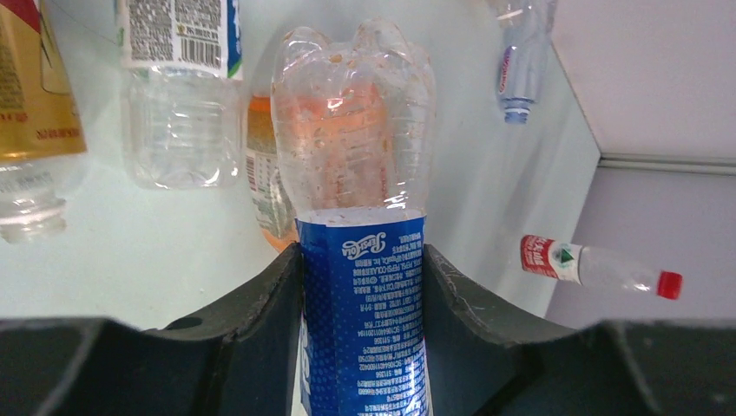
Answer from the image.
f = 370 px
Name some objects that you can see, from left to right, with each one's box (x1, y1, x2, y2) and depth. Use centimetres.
1. clear plastic bottle: [0, 0, 87, 243], 17.8 cm
2. clear plastic bottle: [117, 0, 245, 189], 21.5 cm
3. clear plastic bottle: [246, 94, 298, 252], 28.2 cm
4. clear plastic bottle: [272, 20, 435, 416], 12.5 cm
5. clear plastic bottle: [488, 0, 556, 124], 48.5 cm
6. clear plastic bottle: [521, 236, 683, 300], 48.3 cm

